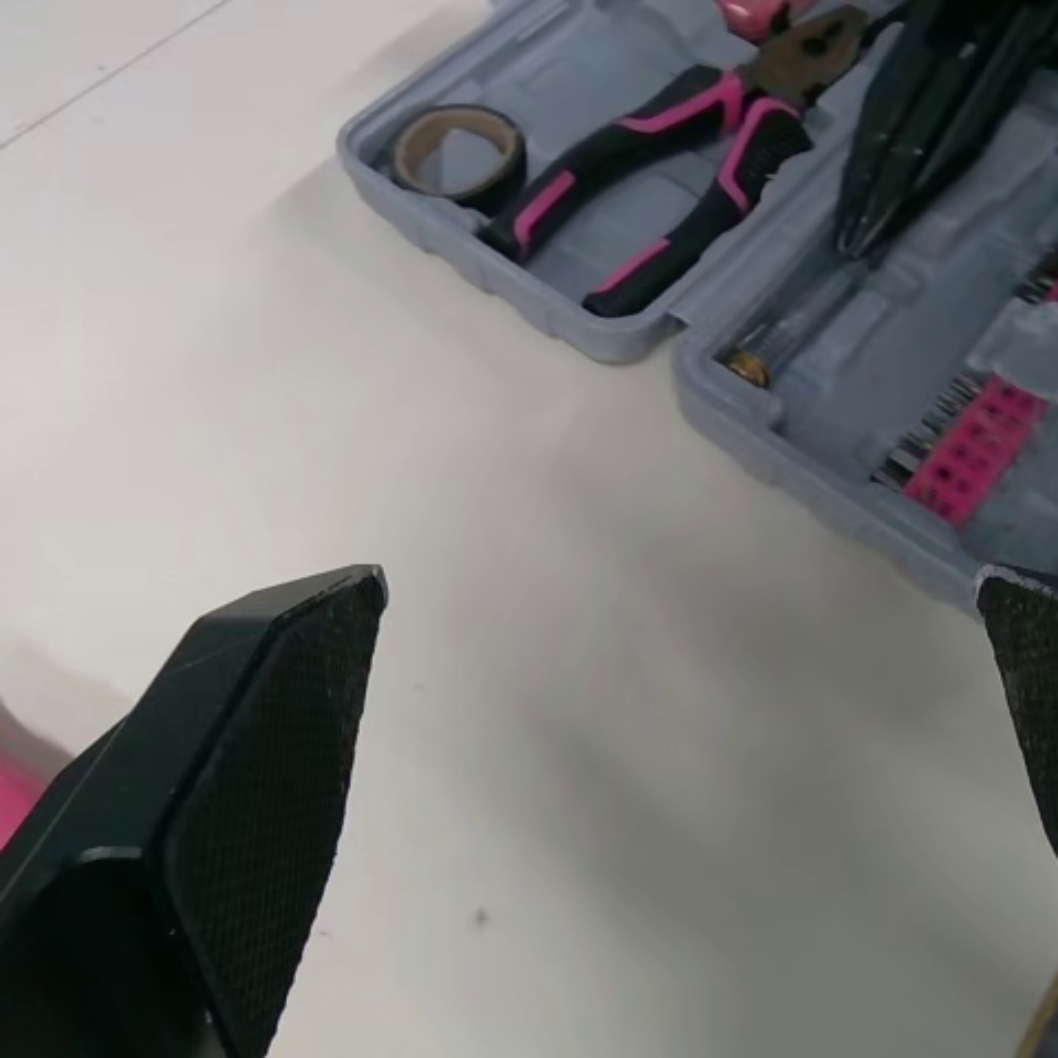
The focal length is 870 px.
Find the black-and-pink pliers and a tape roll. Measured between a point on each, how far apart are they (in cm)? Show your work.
Black-and-pink pliers: pixel (752, 100), depth ≈ 27.8 cm
Tape roll: pixel (419, 137), depth ≈ 27.4 cm
Offset across the image ≈ 10.7 cm
Depth offset = 27.8 − 27.4 = 0.4 cm
Total distance = √(offset across the image² + depth offset²) = √(10.7² + 0.4²) = 10.7 cm
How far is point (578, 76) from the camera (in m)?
0.287
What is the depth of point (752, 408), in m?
0.224
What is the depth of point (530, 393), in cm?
24.4
